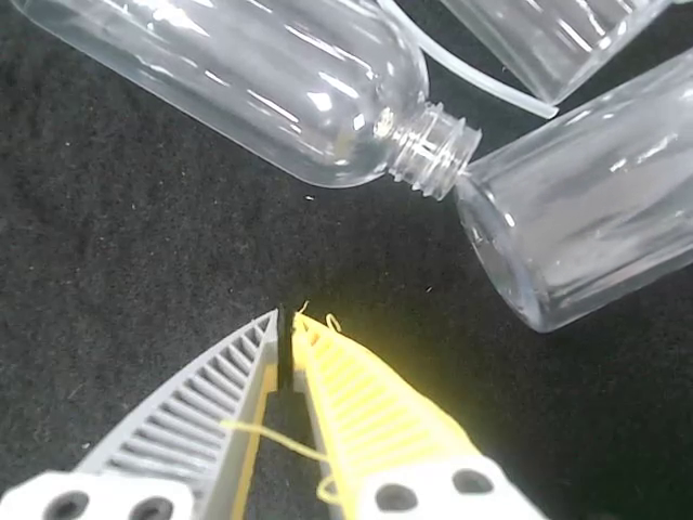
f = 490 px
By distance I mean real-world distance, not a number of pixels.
Going straight from the point at <445, 76> to the point at <244, 311> covers 9.5 cm.
In this image, the depth of the point at <235, 177> is roughly 15.4 cm.
The camera sees the point at <565, 397> at a depth of 14.7 cm.
